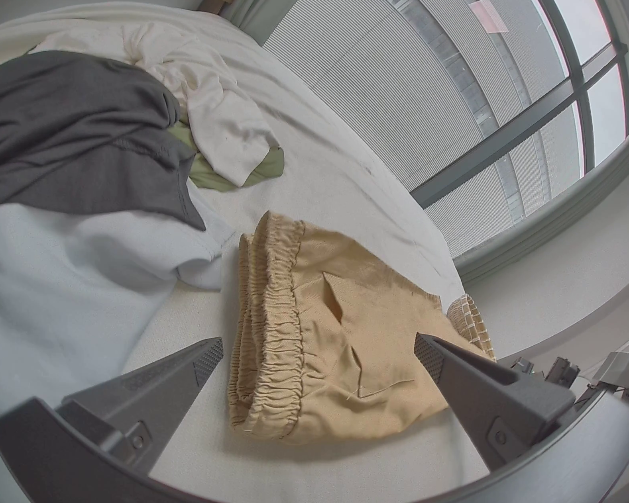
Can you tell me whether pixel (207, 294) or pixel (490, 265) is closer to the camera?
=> Pixel (207, 294)
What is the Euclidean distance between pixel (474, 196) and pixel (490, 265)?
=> Around 67.6 cm
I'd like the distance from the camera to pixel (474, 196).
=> Around 128.6 cm
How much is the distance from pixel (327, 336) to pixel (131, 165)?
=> Around 18.0 cm
